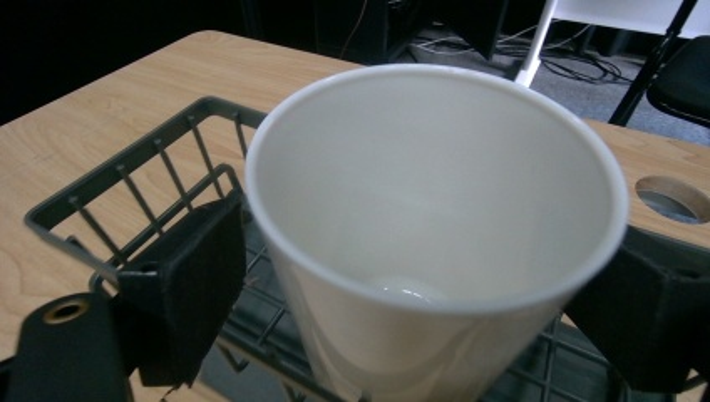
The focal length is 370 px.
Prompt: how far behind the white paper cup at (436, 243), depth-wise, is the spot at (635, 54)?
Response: 1538 mm

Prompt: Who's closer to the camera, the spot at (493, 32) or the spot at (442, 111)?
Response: the spot at (442, 111)

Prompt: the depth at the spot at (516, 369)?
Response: 155 mm

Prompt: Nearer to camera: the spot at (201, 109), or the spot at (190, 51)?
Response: the spot at (201, 109)

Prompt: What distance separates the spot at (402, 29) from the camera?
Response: 1634 mm

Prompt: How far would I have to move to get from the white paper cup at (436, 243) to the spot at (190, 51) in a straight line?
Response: 453 mm

